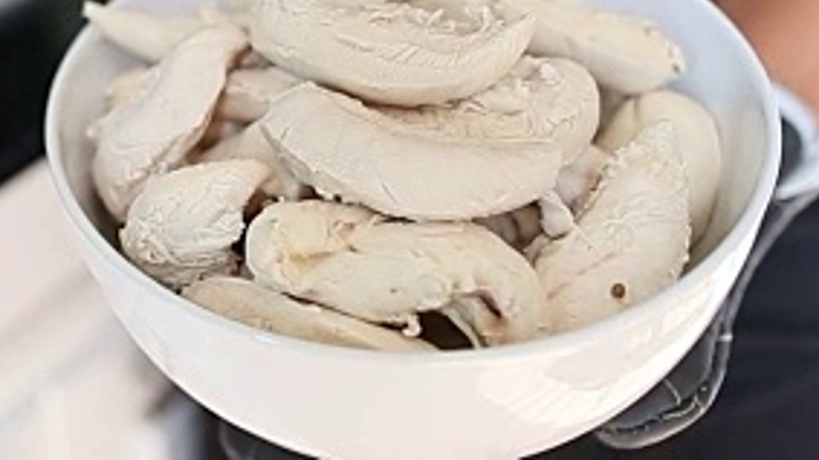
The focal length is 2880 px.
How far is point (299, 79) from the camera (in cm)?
105.3
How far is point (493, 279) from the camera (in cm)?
97.4
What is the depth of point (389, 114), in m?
1.024
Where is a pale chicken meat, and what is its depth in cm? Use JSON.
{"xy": [397, 270], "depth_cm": 97.6}
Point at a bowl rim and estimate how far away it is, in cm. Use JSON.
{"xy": [467, 354], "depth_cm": 96.1}
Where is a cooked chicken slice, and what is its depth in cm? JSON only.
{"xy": [403, 160], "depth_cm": 98.9}
